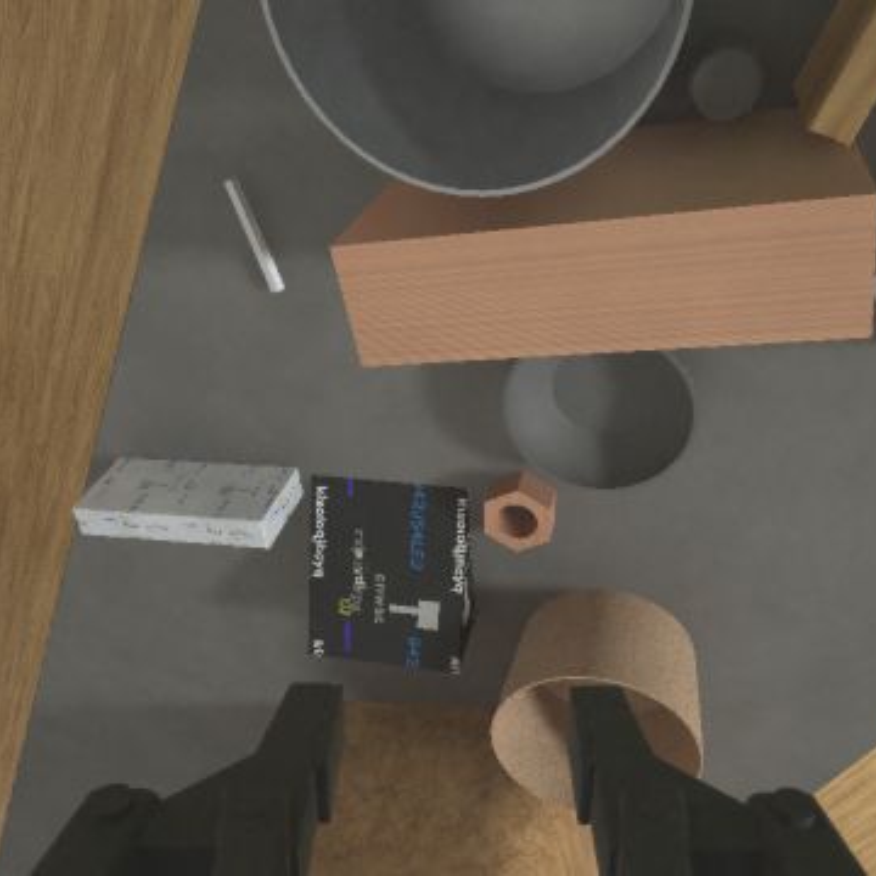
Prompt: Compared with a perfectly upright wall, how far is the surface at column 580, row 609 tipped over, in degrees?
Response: 5

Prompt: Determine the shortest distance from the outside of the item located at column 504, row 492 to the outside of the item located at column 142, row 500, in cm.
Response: 12.0

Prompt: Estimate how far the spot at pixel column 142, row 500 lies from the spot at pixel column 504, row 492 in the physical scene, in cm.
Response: 21.8

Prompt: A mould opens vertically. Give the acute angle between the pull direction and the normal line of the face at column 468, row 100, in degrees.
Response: 89

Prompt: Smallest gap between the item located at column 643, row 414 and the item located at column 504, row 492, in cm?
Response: 2.4

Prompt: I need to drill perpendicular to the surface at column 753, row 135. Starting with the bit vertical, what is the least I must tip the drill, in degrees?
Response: 90

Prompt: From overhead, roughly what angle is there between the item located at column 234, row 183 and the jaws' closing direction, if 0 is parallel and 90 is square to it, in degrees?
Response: 72

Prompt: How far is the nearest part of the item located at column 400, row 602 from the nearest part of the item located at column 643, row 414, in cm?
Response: 6.4

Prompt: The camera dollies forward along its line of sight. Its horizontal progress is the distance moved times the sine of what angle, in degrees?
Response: 37

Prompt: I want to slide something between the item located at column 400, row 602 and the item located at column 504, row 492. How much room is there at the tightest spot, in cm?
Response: 1.4

